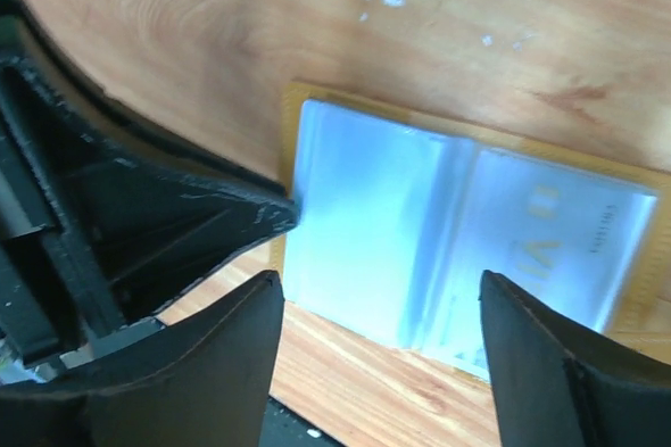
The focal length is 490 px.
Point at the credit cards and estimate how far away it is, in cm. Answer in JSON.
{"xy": [574, 229], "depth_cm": 16.9}
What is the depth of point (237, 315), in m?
0.105
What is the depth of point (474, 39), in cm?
17.2
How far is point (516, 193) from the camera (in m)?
0.174
